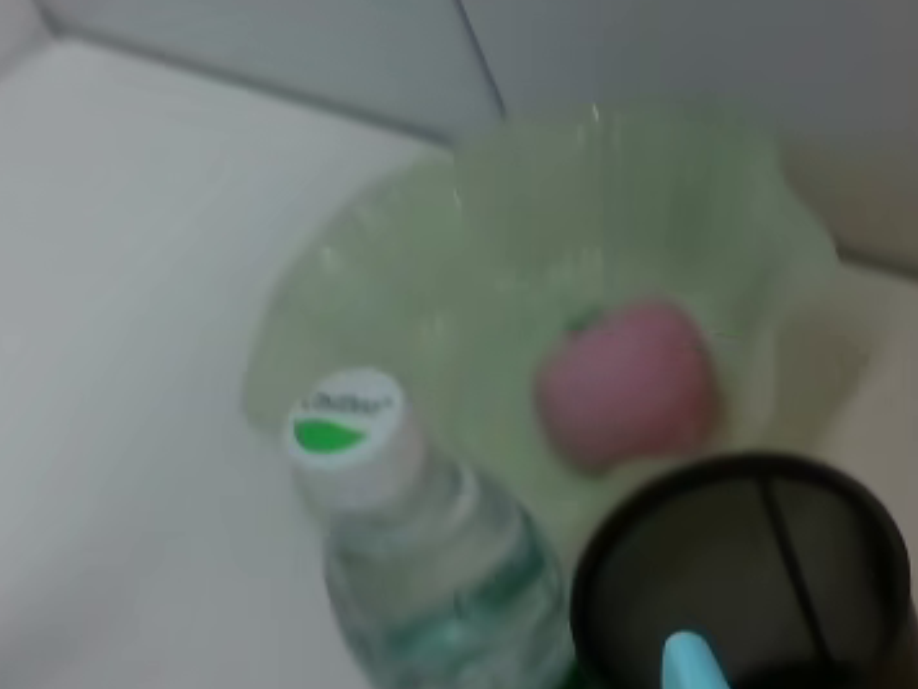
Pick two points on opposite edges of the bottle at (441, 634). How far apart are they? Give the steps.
Actual span ≈ 5.5 cm
Edge pixels: (373, 681), (555, 559)
Apparent span = √((555 − 373)² + (681 − 559)²) = 219 px
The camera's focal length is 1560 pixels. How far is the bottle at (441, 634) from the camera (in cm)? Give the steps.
Distance from the camera = focal length × actual span / apparent span = 1560 × 5.5 / 219 = 39.2 cm
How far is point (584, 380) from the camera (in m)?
0.53
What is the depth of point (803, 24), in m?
0.52
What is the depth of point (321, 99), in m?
0.79
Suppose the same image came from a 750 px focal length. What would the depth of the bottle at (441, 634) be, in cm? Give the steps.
Distance from the camera = focal length × actual span / apparent span = 750 × 5.5 / 219 = 18.8 cm
